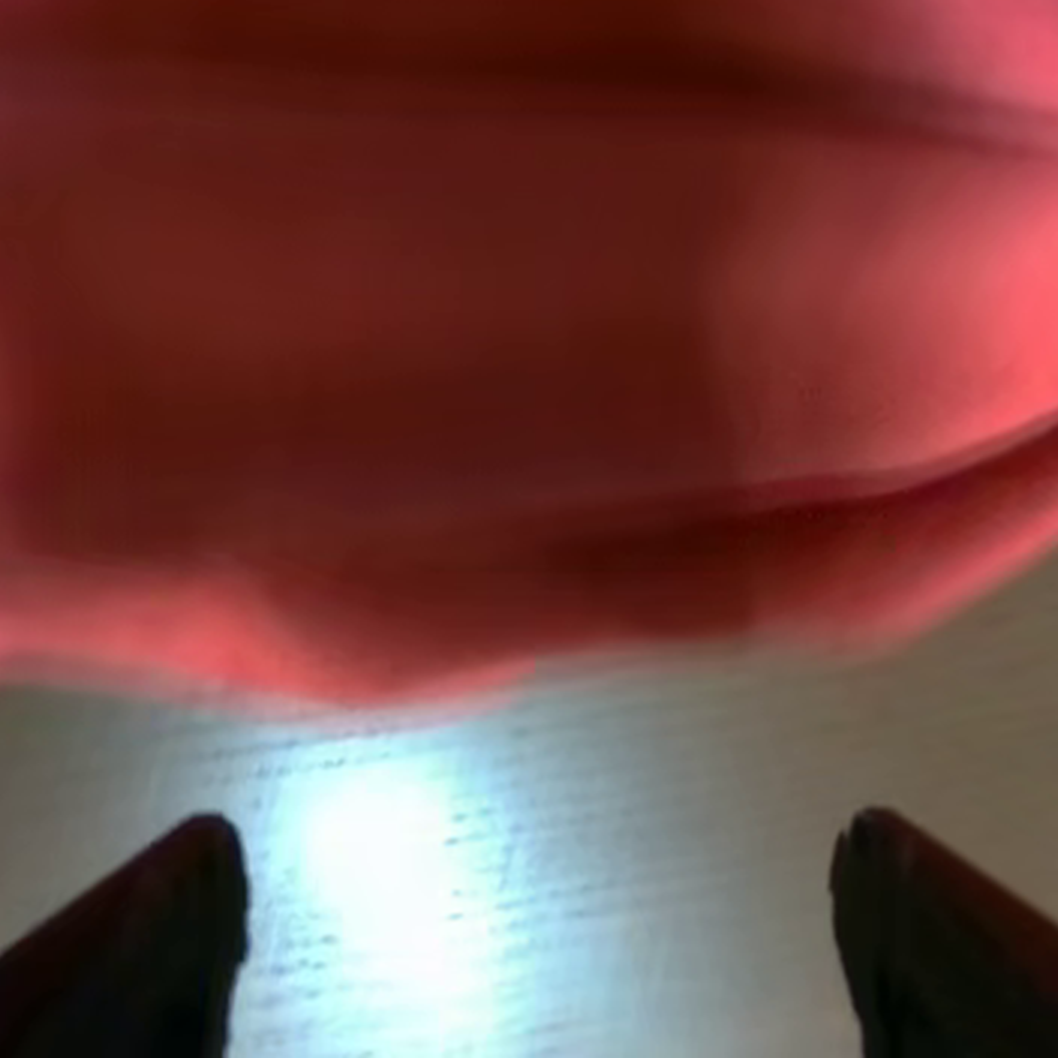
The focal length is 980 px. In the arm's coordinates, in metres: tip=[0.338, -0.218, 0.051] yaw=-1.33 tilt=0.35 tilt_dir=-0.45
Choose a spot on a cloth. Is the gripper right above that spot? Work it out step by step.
Cloth: pixel (338, 338)
Where the gripper would land: (453, 674)
Error right in the image ≈ -0.016 m
Error up in the image ≈ 0.049 m
Image right, in the arm's axes = (cos(yaw), sin(yaw)) = (cos(-1.33), sin(-1.33)) = (0.238, -0.971)
Image up, in the arm's axes = (-sin(yaw), cos(yaw)) = (0.971, 0.238)
Move = error right × image right + error up × image up = -0.016 × (0.238, -0.971) + 0.049 × (0.971, 0.238) = (0.044, 0.027) m
Goal = tip + move = (0.338, -0.218) + (0.044, 0.027) = (0.382, -0.191) m
Length of the move = √(0.044² + 0.027²) = 0.052 m
Lined up (within 0.02 m)? 0.052 ≥ 0.02, so no
